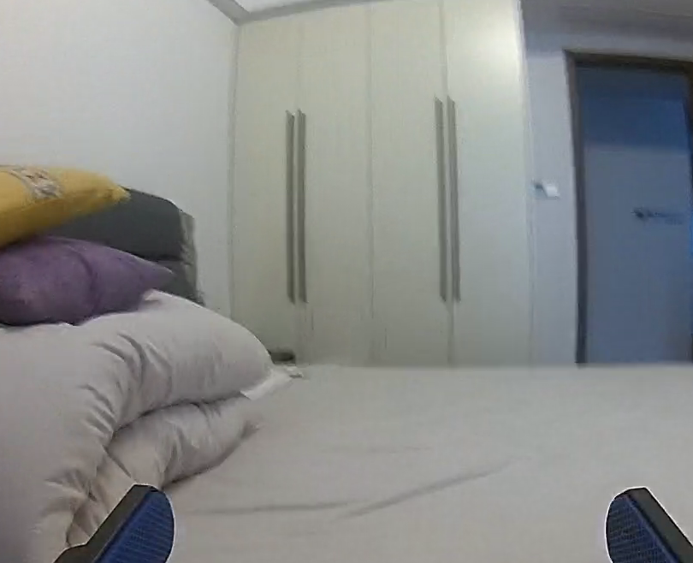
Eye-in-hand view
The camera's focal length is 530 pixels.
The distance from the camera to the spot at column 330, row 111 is 2.848m.
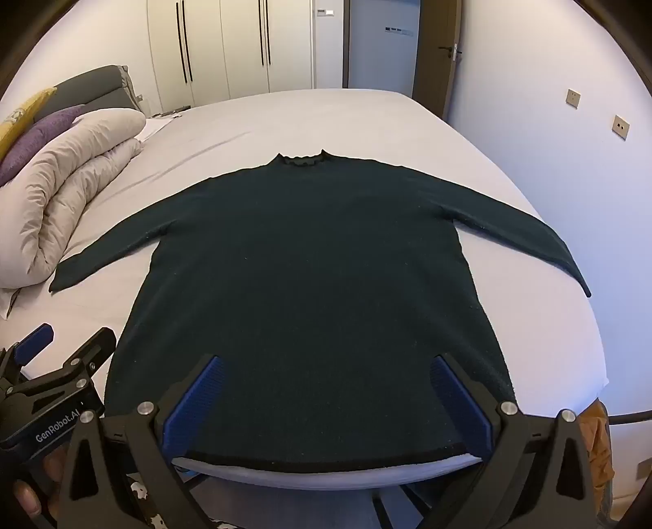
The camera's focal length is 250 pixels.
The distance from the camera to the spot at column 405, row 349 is 0.240m.
